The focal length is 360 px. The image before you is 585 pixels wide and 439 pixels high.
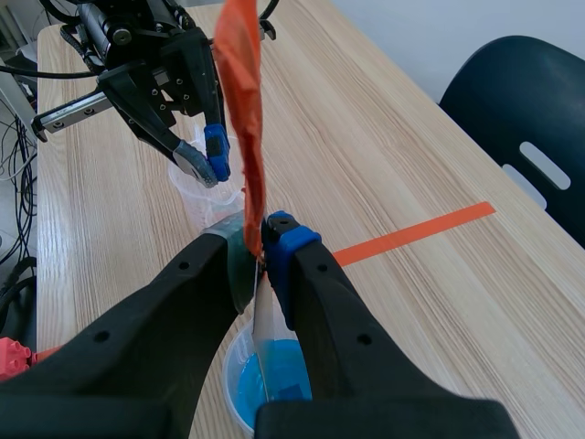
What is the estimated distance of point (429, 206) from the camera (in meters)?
0.463

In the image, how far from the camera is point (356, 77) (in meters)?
0.633

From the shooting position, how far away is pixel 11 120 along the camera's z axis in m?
1.213

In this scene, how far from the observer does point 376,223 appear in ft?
1.455

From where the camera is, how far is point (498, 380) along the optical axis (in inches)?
13.32

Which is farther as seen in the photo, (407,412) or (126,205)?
(126,205)

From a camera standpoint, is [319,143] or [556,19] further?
[556,19]

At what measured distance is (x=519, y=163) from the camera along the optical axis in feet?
2.127

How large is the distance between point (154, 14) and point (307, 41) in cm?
52.0

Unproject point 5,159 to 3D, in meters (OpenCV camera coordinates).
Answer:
(-1.024, -0.203, 1.231)

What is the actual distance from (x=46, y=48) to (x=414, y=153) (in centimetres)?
68.1

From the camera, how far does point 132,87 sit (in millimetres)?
236

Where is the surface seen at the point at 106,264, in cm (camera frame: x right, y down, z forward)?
(-21.3, 5.2, 39.4)

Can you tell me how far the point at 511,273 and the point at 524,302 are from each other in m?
0.036

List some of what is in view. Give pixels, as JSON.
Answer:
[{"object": "orange strip", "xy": [239, 100]}]

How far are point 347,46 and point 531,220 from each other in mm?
463

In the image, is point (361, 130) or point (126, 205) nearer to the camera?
point (126, 205)

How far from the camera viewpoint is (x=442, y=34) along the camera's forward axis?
901mm
